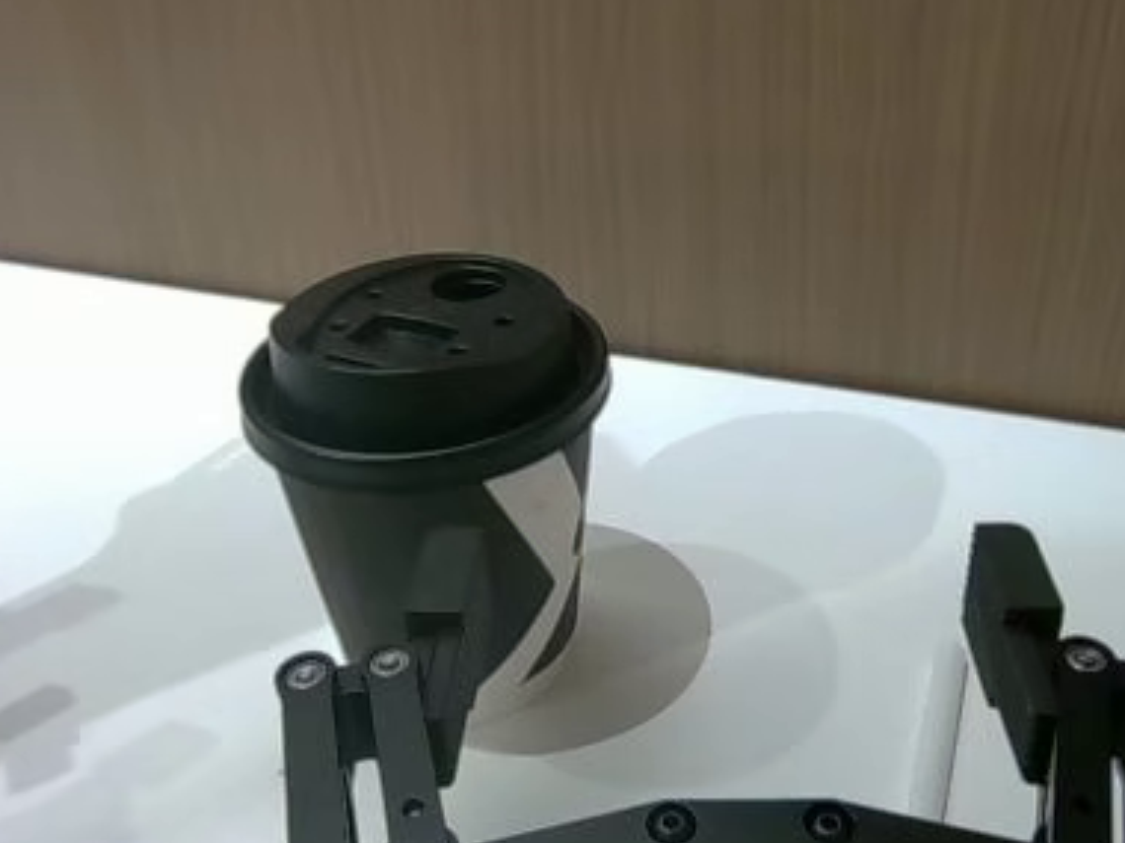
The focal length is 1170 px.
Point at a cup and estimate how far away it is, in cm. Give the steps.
Pixel: (427, 391)
Edges: (255, 451), (583, 498)
Size in pixels = sqrt((583 - 255)^2 + (498 - 451)^2) = 331 px
Actual size: about 7.8 cm
Distance from the camera = focal length * actual size / size in pixels = 1170 * 7.8 / 331 = 27.6 cm
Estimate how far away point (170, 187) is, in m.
0.520
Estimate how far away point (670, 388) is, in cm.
46.3
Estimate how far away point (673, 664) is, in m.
0.329
